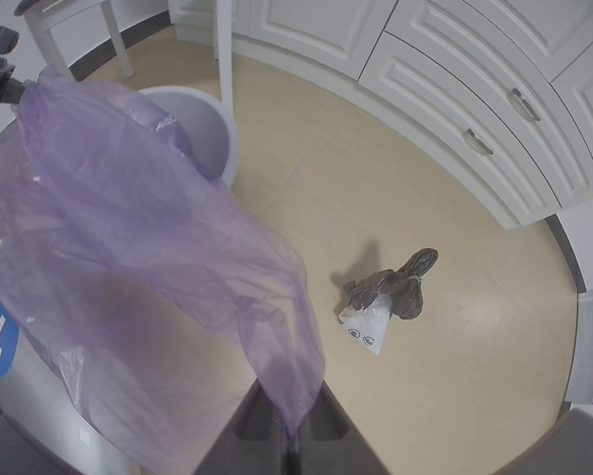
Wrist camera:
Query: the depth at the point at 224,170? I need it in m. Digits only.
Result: 0.179
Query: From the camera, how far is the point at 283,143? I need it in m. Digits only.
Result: 0.505
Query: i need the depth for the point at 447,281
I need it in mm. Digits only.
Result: 482
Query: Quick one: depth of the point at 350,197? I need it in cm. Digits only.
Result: 49.1
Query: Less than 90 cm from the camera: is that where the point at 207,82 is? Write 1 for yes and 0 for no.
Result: 1
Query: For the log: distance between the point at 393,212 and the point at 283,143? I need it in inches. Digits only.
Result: 13.0
